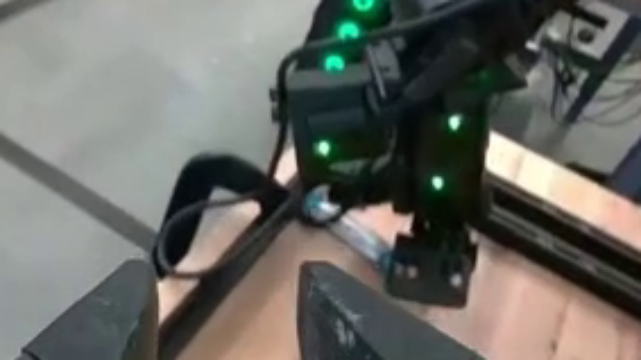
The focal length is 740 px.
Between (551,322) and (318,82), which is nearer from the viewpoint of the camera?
(318,82)

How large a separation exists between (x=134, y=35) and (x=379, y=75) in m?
2.147

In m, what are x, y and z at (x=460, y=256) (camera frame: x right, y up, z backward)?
(0.096, -0.054, -0.551)

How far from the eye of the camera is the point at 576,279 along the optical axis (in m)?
0.711

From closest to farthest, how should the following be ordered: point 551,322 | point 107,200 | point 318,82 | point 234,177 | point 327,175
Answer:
1. point 318,82
2. point 327,175
3. point 234,177
4. point 551,322
5. point 107,200

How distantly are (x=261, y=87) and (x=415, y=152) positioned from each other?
1998mm

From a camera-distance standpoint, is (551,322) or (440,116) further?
(551,322)

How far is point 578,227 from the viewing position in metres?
0.750

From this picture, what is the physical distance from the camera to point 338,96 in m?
0.491

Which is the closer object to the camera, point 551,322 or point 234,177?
point 234,177

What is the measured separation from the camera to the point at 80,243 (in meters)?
1.689

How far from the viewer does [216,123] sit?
7.381ft

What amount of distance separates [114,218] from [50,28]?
90.7cm

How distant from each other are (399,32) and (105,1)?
2.341 metres

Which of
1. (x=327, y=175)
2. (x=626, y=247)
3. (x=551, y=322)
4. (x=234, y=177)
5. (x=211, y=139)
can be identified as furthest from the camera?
(x=211, y=139)

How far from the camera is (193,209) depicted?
61.9 cm

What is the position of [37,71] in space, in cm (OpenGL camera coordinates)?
(-86.6, 33.6, -213.7)

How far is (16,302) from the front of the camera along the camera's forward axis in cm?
150.2

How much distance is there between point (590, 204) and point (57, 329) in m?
0.791

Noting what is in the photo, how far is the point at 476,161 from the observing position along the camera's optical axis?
0.527 meters

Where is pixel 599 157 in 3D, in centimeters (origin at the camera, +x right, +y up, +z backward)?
(89.3, 7.6, -264.2)

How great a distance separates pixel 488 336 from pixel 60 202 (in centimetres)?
139.0

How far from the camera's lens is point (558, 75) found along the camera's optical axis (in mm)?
2820
